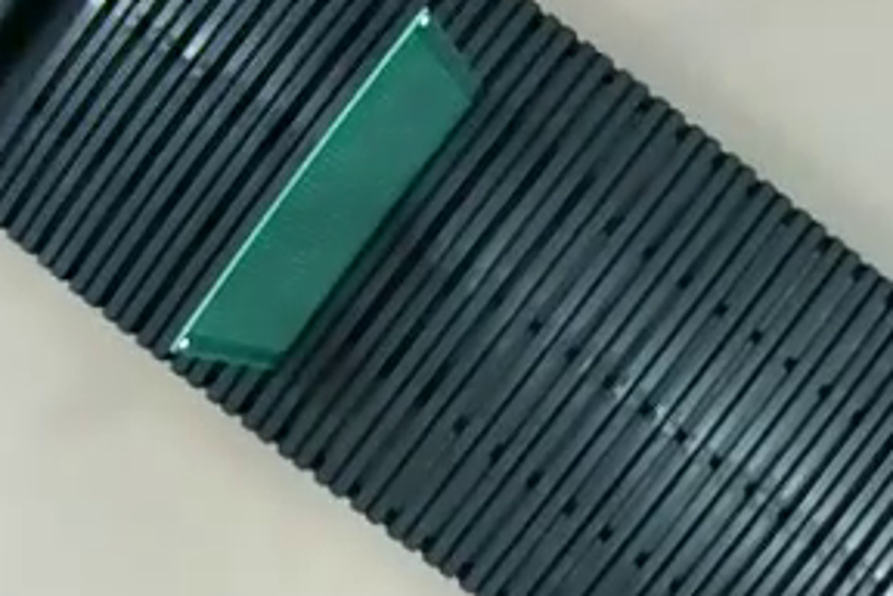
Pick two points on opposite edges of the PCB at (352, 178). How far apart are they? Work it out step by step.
Physical span ≈ 12.0 cm
Endpoints: (215, 362), (452, 47)
Span in the image = √((452 − 215)² + (362 − 47)²) = 394 px
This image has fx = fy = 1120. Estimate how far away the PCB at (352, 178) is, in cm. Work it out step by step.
Distance from the camera = focal length × physical span / span in the image = 1120 × 12.0 / 394 = 34.1 cm
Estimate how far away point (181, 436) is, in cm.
39.0
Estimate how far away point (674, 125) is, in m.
0.38
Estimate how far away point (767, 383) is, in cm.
38.4
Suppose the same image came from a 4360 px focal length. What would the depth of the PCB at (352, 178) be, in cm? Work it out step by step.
Distance from the camera = focal length × physical span / span in the image = 4360 × 12.0 / 394 = 132.8 cm
